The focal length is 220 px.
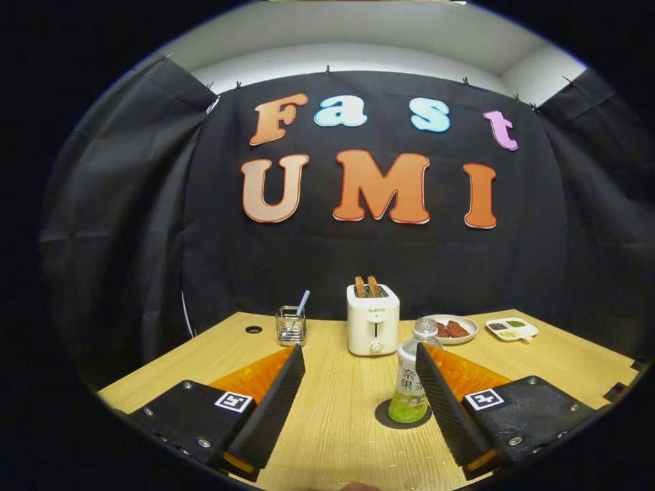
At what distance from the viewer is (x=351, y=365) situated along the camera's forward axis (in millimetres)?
376

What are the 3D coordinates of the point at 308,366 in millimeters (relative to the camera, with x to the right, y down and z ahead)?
(-46, 271, 381)

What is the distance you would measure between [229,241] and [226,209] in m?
0.143

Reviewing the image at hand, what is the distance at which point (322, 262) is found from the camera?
75.9cm

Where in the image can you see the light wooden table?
[341, 423]

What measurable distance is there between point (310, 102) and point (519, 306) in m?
1.397

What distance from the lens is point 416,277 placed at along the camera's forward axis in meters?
0.711

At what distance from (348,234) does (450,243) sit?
363 millimetres

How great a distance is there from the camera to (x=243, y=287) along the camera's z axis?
31.93 inches

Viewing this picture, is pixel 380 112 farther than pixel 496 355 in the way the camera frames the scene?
Yes

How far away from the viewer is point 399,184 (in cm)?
72.2

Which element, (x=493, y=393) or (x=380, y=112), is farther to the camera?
(x=380, y=112)

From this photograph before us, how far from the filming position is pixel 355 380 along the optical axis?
1.060ft

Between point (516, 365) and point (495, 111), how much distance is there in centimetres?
127.3

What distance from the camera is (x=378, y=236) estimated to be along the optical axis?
72.9cm

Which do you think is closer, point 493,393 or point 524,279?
point 493,393

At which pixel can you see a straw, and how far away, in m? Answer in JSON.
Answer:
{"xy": [303, 301], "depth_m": 0.610}

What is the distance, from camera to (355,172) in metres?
0.744

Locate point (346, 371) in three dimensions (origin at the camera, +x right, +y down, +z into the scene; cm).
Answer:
(2.8, 27.1, 35.8)

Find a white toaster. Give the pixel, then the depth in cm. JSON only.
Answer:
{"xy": [372, 319], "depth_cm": 44.1}
